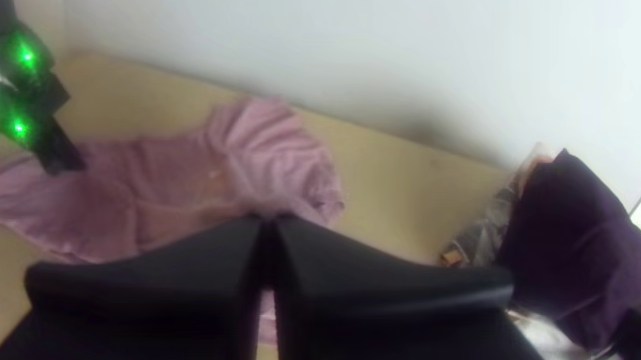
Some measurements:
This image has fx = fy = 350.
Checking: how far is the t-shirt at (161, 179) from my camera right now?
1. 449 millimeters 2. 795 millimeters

1. 449 millimeters

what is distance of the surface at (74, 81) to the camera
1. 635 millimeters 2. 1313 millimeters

1. 635 millimeters

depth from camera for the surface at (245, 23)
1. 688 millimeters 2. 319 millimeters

1. 688 millimeters

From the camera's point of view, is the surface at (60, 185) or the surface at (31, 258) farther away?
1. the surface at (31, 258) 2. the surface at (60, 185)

2. the surface at (60, 185)

